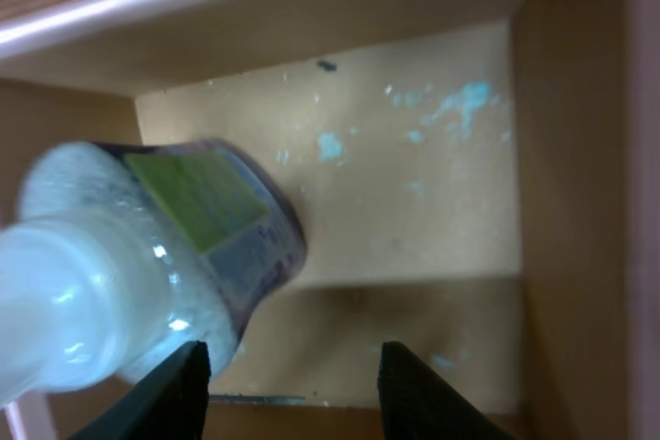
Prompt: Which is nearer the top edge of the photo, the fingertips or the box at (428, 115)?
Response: the box at (428, 115)

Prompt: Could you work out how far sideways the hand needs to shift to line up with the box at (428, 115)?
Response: right 2.4 inches

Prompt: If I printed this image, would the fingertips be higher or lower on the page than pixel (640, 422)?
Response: higher

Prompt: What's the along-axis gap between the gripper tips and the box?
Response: approx. 4.2 inches

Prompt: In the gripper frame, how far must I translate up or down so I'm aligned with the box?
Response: up 1.6 inches

